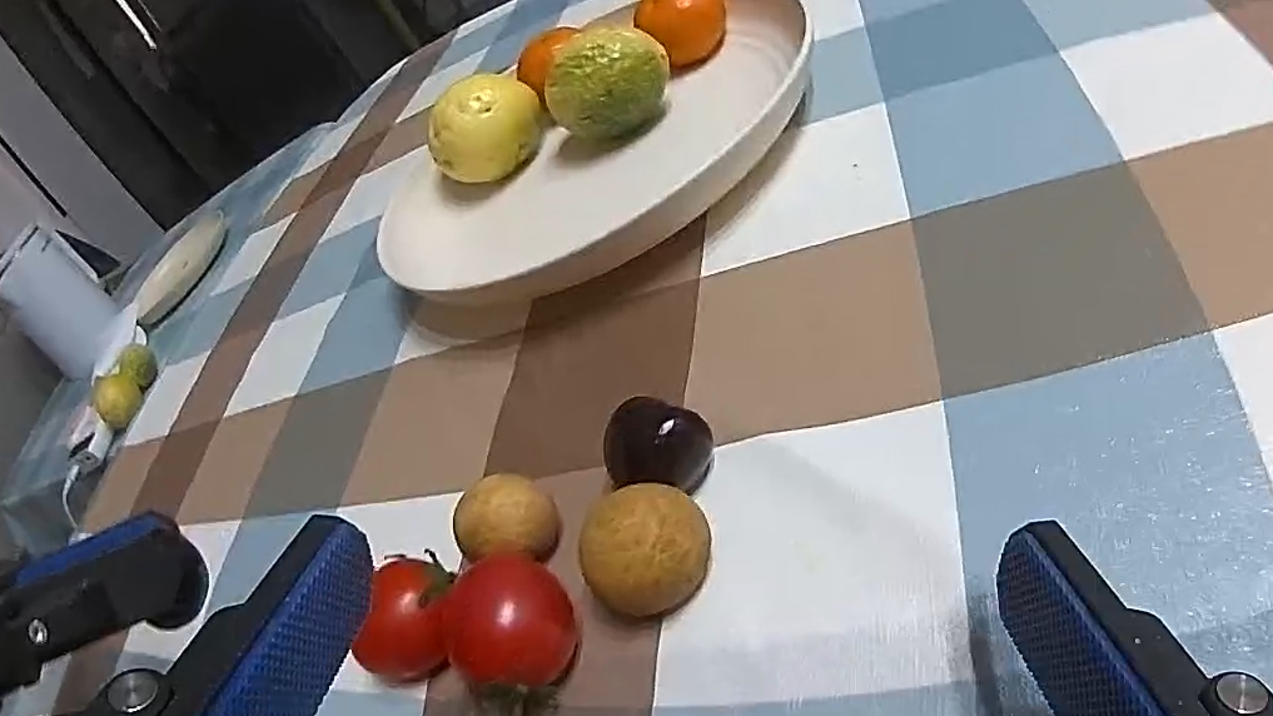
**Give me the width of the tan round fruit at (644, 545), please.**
My estimate is 27 millimetres.

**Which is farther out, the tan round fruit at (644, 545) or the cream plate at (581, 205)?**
The cream plate is farther.

